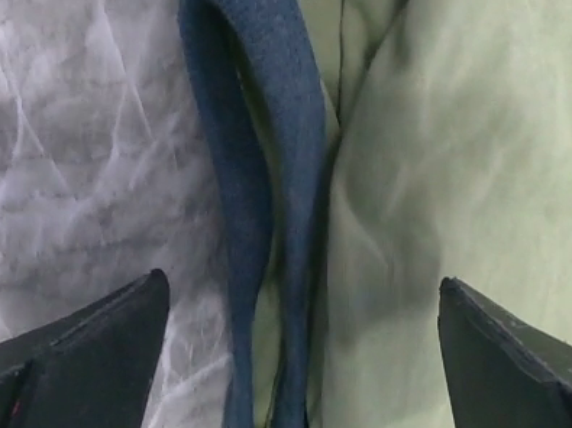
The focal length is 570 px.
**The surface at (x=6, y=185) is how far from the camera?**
About 12.9 centimeters.

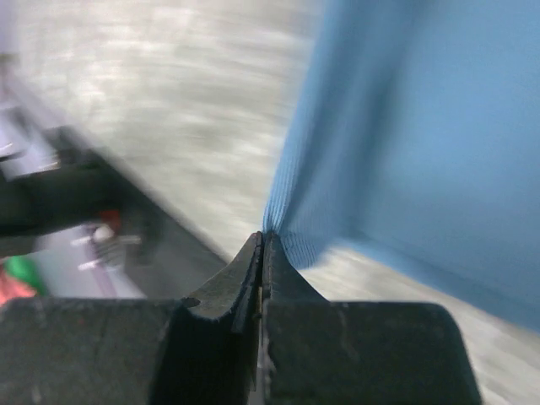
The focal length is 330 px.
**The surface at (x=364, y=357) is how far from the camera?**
About 3.0 centimeters.

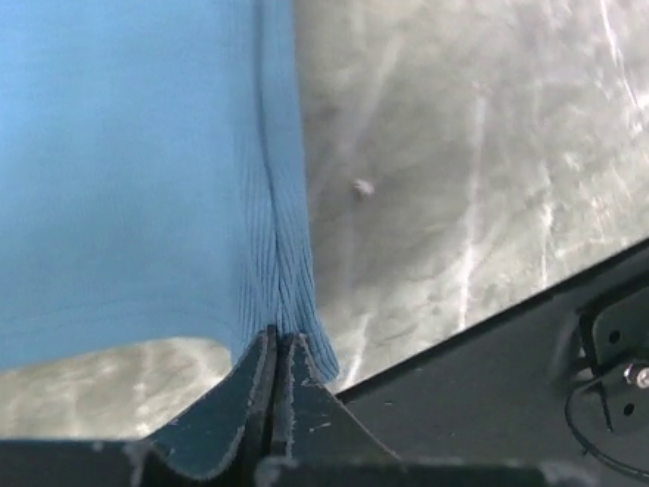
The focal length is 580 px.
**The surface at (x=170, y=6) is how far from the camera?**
About 17.1 centimeters.

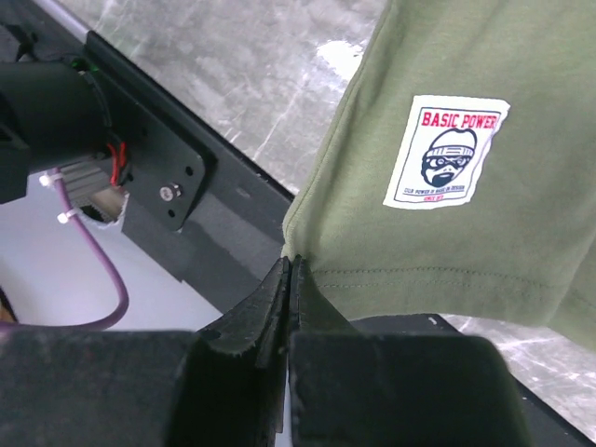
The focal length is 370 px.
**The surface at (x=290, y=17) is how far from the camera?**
About 17.6 centimeters.

